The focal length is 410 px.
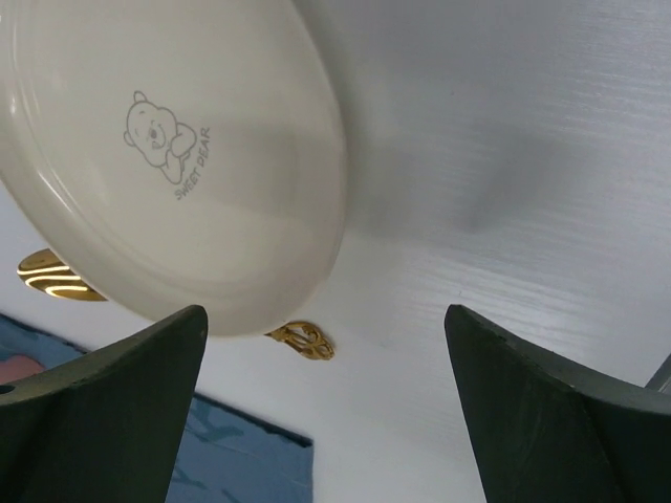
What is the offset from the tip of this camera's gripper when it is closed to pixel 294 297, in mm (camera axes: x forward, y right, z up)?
(39, -15, 1)

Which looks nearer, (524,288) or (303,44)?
(303,44)

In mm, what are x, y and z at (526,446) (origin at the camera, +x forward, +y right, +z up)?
(89, 42, -42)

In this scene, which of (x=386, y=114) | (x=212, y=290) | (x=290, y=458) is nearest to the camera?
(x=386, y=114)

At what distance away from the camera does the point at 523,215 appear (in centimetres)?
15.2

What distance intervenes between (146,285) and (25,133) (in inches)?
3.93

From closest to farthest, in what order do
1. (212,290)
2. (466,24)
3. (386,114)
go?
(466,24), (386,114), (212,290)

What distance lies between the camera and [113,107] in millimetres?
191

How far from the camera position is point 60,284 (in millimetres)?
249

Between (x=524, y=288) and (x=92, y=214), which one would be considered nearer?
(x=524, y=288)

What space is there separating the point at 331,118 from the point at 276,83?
0.084 feet

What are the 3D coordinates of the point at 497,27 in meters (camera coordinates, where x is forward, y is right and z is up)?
(0.125, 0.050, 0.070)

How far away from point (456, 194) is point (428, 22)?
6.0 cm

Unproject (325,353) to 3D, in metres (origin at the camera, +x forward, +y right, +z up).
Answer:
(0.228, -0.005, -0.055)

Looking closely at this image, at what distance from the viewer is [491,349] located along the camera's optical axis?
0.108m

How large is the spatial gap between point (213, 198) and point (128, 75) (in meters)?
0.064

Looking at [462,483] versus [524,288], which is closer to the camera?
[524,288]

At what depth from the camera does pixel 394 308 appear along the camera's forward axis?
0.644ft

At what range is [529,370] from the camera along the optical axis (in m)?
0.088

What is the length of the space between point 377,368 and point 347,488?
132mm

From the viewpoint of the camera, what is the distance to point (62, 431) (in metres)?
0.069

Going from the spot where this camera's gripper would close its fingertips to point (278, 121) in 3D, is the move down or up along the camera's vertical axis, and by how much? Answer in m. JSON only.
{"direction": "up", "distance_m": 0.074}

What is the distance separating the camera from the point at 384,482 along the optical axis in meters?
0.275

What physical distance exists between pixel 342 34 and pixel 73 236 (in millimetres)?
189

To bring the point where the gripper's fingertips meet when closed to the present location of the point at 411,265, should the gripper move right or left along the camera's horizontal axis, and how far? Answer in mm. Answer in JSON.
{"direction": "right", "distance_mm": 37}

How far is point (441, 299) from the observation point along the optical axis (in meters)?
0.184

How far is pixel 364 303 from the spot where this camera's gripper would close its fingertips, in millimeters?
55
